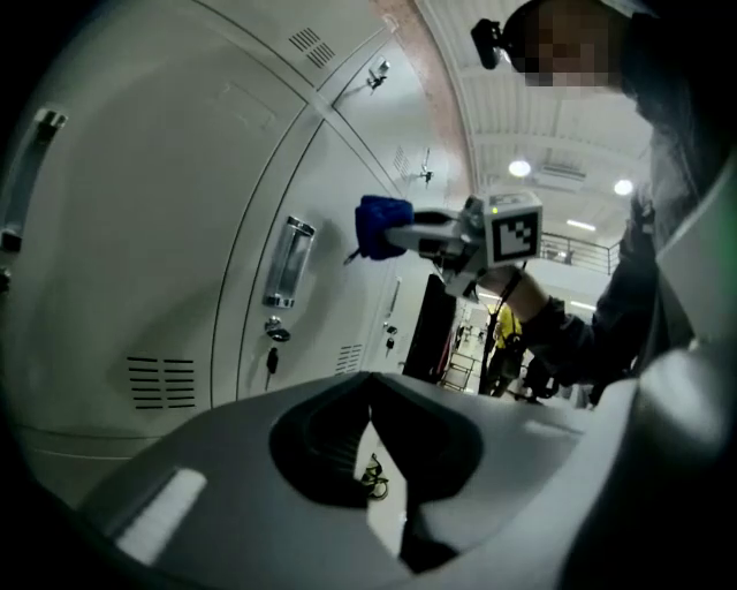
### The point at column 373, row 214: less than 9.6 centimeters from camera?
no

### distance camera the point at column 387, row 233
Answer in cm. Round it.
approx. 22 centimeters

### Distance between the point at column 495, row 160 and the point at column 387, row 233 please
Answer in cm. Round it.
approx. 513 centimeters

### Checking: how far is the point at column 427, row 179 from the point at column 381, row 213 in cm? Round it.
approx. 34 centimeters

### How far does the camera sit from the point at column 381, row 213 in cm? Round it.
approx. 21 centimeters

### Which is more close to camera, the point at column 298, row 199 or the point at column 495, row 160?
the point at column 298, row 199

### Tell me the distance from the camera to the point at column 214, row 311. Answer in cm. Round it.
approx. 13 centimeters

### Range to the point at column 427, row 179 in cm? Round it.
approx. 43 centimeters

